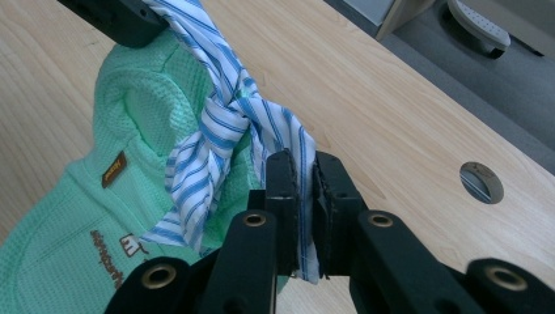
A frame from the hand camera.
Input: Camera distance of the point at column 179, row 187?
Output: 10.1 centimetres
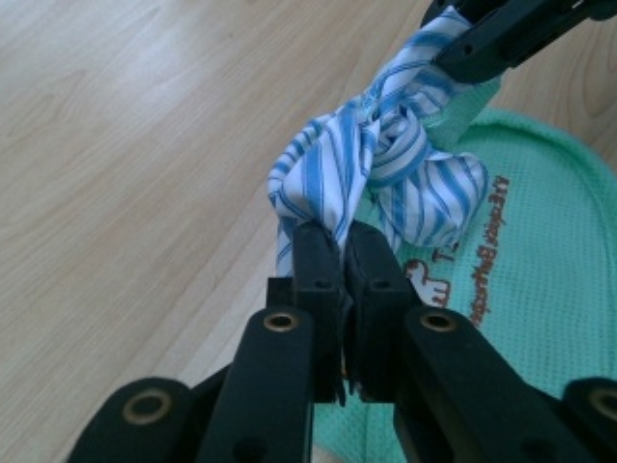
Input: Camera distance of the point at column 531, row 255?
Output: 19.1 centimetres
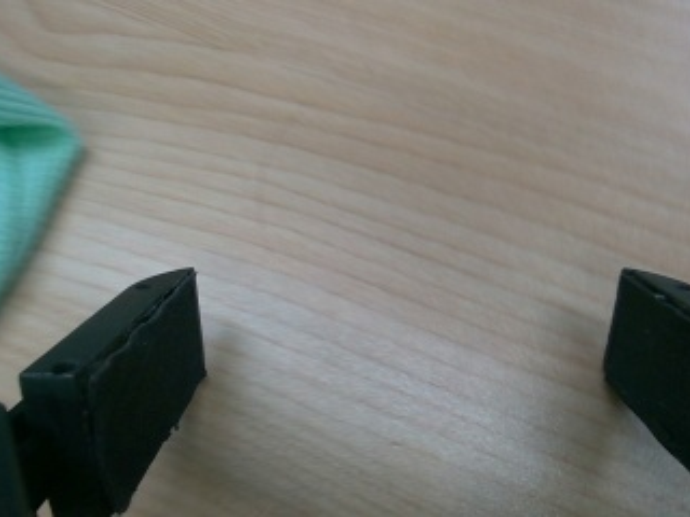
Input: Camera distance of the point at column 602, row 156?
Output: 12.3 centimetres
